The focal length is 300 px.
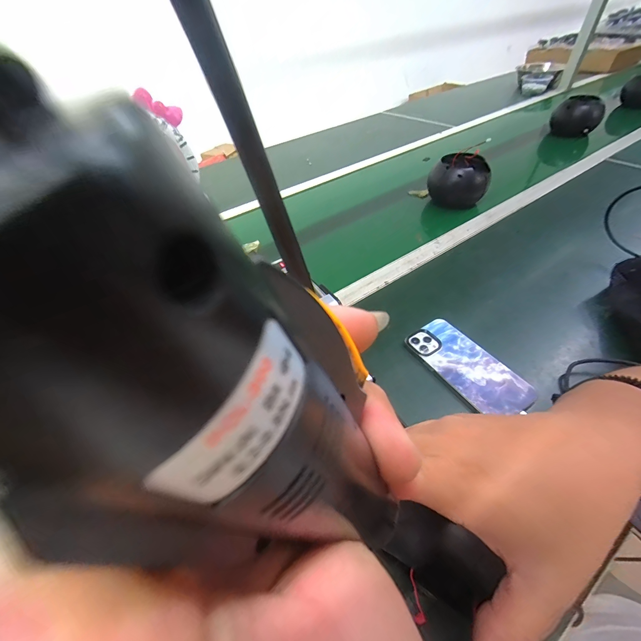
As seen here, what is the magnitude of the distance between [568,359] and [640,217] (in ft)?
1.597

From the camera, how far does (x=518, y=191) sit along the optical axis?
140.0cm

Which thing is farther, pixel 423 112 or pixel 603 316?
pixel 423 112

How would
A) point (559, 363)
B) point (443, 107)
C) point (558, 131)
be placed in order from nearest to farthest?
point (559, 363) < point (558, 131) < point (443, 107)

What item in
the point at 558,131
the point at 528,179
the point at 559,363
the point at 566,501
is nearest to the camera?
the point at 566,501

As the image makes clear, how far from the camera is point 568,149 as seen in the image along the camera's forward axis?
867 mm

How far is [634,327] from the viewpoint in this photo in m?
0.393

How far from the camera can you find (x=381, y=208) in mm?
844

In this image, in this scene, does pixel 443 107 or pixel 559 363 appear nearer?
pixel 559 363

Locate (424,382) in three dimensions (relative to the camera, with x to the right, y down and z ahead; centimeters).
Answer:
(13.7, 8.1, 39.7)

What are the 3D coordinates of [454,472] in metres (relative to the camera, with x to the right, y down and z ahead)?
(0.072, 0.081, 0.161)

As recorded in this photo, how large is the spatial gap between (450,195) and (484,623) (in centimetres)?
68.9

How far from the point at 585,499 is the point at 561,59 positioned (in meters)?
1.679

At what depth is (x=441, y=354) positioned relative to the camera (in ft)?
1.383

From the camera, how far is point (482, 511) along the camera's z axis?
0.504ft

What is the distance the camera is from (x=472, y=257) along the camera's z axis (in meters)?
0.570

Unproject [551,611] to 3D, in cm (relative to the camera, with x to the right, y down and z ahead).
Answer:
(11.2, 14.1, 14.6)

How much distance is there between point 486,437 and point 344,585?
14.7 centimetres

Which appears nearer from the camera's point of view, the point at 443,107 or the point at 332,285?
the point at 332,285

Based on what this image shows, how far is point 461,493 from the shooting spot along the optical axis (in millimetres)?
155

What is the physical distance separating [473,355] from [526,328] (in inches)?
4.48

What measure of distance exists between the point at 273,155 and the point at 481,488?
61.62 inches

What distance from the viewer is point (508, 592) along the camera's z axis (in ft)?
0.514
